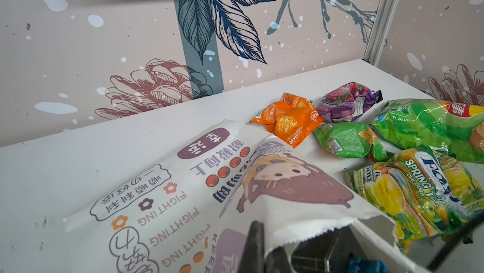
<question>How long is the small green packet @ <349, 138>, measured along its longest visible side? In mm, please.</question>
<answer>119 millimeters</answer>
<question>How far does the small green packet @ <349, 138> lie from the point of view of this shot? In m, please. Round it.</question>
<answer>0.40 meters</answer>
